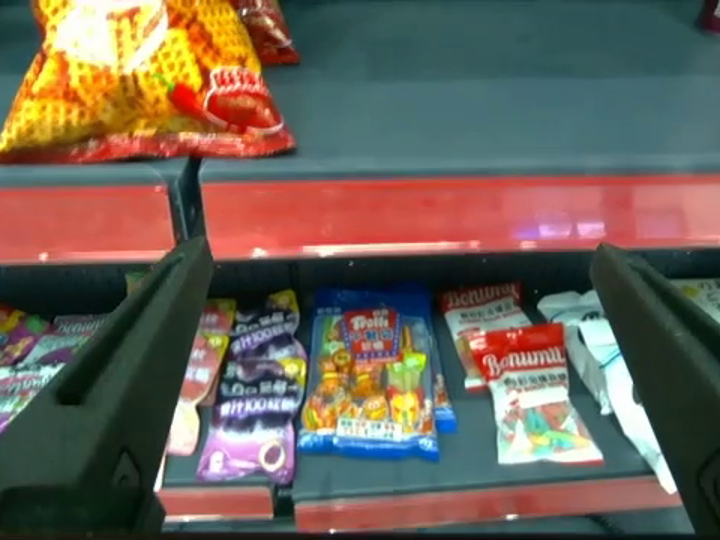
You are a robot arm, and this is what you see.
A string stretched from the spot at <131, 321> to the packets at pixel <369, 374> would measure 17.4 inches.
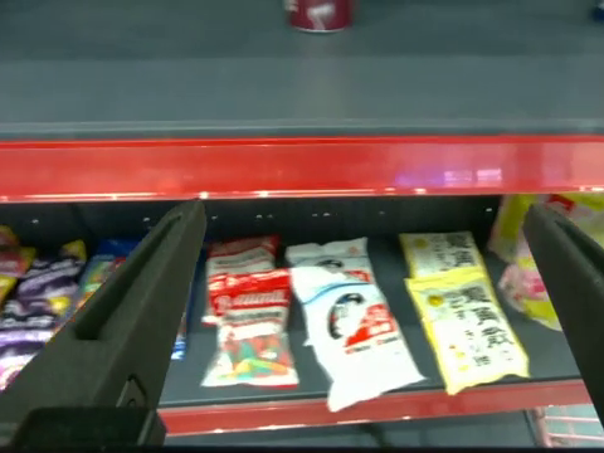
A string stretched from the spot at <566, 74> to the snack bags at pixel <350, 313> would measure 13.1 inches.
